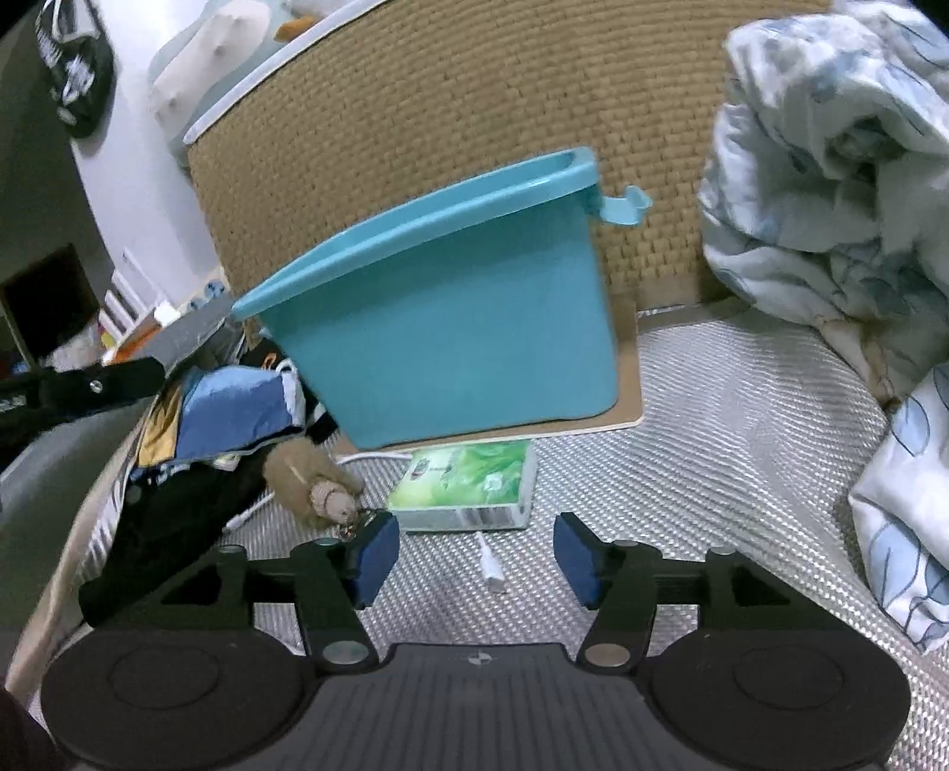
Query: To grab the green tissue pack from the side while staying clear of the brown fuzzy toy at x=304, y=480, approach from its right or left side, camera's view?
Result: right
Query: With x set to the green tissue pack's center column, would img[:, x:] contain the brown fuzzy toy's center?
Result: no
